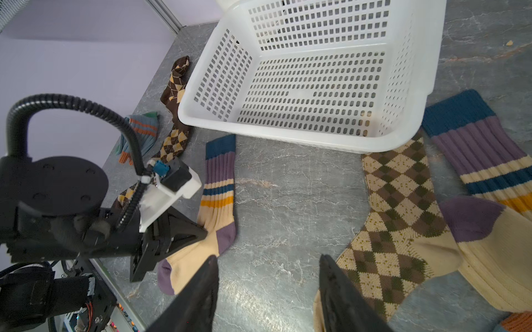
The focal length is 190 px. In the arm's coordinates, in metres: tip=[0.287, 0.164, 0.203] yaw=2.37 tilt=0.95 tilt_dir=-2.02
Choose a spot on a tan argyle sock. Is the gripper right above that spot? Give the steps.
Tan argyle sock: at (397, 218)
Going straight down, the gripper lands at: (324, 258)
Gap right in the picture ≈ 0.093 m
Gap up in the picture ≈ 0.043 m
Picture right, in the arm's axes = (cos(yaw), sin(yaw)) = (cos(2.37), sin(2.37)) = (-0.717, 0.697)
Picture up, in the arm's axes = (-sin(yaw), cos(yaw)) = (-0.697, -0.717)
Move = gap right · picture right + gap up · picture up = 0.093 · (-0.717, 0.697) + 0.043 · (-0.697, -0.717) = (-0.097, 0.034) m
Target = tip + move = (0.287, 0.164) + (-0.097, 0.034) = (0.190, 0.198) m
Distance to move = √((-0.097)² + 0.034²) = 0.103 m
Lined up (within 0.02 m)? 0.103 ≥ 0.02, so no
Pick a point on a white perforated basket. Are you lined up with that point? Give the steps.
White perforated basket: at (287, 137)
Going straight down, the gripper lands at: (324, 258)
Gap right in the picture ≈ -0.014 m
Gap up in the picture ≈ 0.122 m
Picture right, in the arm's axes = (cos(yaw), sin(yaw)) = (cos(2.37), sin(2.37)) = (-0.717, 0.697)
Picture up, in the arm's axes = (-sin(yaw), cos(yaw)) = (-0.697, -0.717)
Move = gap right · picture right + gap up · picture up = -0.014 · (-0.717, 0.697) + 0.122 · (-0.697, -0.717) = (-0.075, -0.097) m
Target = tip + move = (0.287, 0.164) + (-0.075, -0.097) = (0.212, 0.067) m
Distance to move = √((-0.075)² + (-0.097)²) = 0.123 m
Lined up (within 0.02 m)? 0.123 ≥ 0.02, so no
